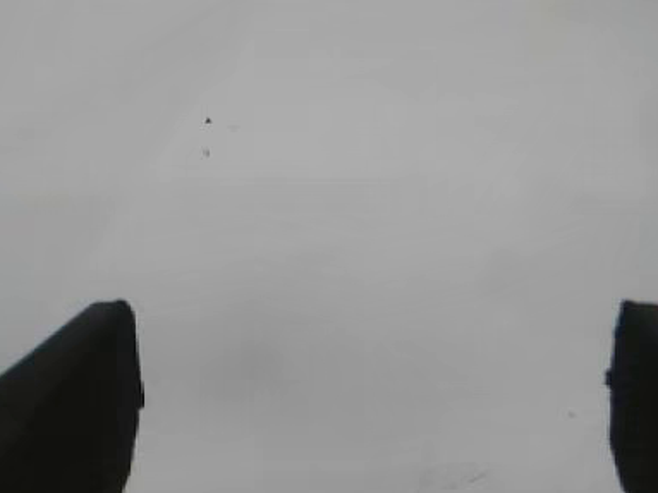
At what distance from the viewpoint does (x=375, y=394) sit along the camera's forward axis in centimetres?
36.9

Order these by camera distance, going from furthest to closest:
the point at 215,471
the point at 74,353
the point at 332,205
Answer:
1. the point at 332,205
2. the point at 215,471
3. the point at 74,353

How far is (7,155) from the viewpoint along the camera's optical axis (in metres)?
0.441

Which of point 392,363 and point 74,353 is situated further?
point 392,363

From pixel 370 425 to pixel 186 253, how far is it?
115mm

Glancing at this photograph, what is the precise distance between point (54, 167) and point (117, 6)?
108 millimetres

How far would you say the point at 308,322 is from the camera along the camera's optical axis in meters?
0.386

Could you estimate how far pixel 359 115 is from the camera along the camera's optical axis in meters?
0.438

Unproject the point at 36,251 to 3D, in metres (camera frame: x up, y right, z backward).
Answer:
(-0.002, -0.132, -0.413)

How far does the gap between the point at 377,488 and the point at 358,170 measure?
0.483 feet

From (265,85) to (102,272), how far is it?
125 mm

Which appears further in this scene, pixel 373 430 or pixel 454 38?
pixel 454 38

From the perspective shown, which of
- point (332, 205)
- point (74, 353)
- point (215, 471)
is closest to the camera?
point (74, 353)

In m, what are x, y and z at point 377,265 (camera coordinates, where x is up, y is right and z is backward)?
(-0.008, 0.022, -0.397)

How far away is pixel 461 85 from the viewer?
17.48 inches

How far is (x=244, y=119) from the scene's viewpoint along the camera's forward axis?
0.442 metres

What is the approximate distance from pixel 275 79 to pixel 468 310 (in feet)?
0.522

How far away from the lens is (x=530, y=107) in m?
0.433

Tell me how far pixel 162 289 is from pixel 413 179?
125 millimetres

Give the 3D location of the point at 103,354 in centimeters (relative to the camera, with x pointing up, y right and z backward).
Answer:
(-1.3, -2.7, -11.1)

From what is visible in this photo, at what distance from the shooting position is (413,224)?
406mm

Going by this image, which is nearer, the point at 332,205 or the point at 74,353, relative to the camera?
the point at 74,353

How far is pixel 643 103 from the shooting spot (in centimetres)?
43.0
